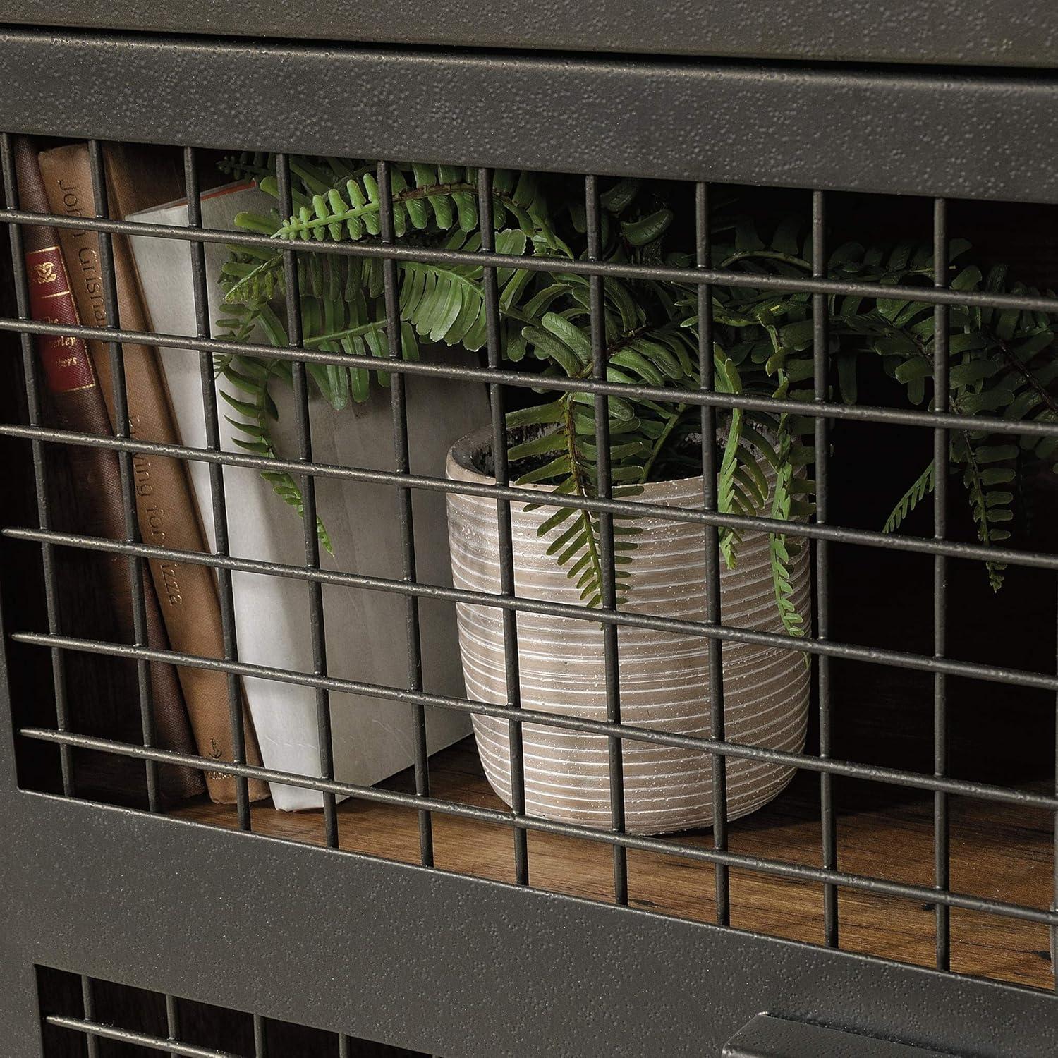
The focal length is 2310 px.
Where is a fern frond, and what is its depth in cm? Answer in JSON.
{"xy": [783, 542], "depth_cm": 73.7}
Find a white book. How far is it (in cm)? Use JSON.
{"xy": [345, 524], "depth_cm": 85.1}
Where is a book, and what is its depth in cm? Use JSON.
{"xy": [93, 465], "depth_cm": 82.5}
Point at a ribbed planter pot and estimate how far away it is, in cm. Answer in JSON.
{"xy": [641, 664], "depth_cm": 79.0}
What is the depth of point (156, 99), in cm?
73.1
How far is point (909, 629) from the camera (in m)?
0.90
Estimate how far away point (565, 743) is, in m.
0.80
